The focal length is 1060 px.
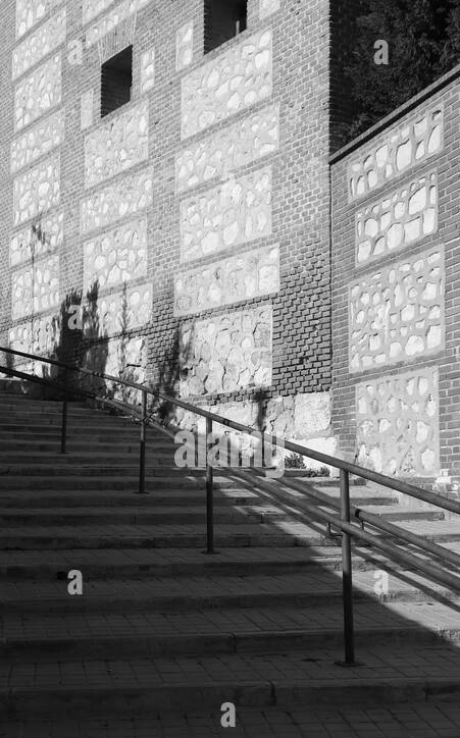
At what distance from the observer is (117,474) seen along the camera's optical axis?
976 cm

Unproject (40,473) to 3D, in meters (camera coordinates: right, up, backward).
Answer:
(-1.72, -0.95, -9.52)

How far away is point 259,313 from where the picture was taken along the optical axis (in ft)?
39.8

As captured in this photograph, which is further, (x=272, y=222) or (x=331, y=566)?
(x=272, y=222)

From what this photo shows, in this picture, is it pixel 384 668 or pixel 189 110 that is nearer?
pixel 384 668

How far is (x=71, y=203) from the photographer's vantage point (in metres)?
16.4

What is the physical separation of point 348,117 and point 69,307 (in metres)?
6.15

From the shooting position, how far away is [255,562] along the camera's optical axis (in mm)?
7377

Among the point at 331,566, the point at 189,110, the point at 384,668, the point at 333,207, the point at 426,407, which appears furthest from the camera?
the point at 189,110

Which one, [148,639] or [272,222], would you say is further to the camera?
[272,222]

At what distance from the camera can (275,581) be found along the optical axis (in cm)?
706

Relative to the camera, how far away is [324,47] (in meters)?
11.6

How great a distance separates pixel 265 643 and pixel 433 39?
23.1 ft

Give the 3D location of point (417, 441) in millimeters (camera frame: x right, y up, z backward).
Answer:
(1710, -667, -9609)

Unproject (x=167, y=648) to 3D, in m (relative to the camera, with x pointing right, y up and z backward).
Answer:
(-0.34, -1.51, -5.58)

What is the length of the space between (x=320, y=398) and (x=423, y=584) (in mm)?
4386

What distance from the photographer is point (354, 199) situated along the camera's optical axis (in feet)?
35.8

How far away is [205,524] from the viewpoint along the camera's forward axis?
842 centimetres

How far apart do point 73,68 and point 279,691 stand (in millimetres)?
13643

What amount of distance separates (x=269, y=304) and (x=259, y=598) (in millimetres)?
5869

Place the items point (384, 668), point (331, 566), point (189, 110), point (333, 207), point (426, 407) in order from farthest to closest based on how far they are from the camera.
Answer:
point (189, 110), point (333, 207), point (426, 407), point (331, 566), point (384, 668)

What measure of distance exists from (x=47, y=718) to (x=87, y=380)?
11103 mm

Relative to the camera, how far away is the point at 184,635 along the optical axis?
5611mm
